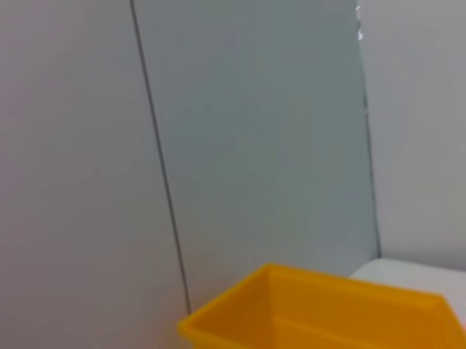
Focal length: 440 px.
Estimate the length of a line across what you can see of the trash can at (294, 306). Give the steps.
True size ≈ 22.0 cm
Endpoints: (203, 306), (449, 306)
Apparent size = 449 − 203 = 246 px
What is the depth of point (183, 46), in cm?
45.4
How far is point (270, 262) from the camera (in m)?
0.566
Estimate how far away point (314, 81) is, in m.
0.614
